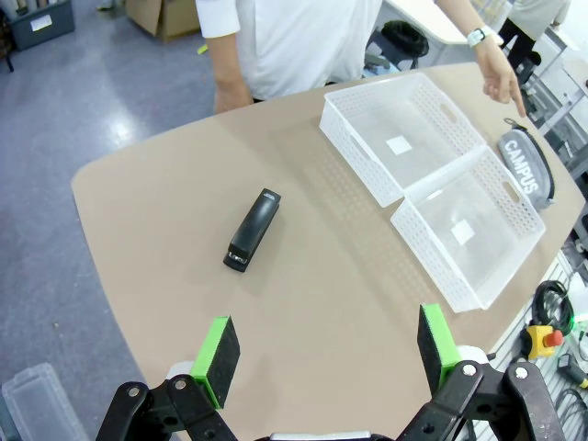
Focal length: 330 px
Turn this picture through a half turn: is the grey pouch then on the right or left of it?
left
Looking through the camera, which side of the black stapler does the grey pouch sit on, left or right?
right
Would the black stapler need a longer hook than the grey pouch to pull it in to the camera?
no
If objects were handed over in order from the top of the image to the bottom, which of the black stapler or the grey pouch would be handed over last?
the black stapler
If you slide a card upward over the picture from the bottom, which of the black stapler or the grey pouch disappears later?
the grey pouch
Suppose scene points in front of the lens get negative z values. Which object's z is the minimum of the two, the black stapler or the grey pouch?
the grey pouch
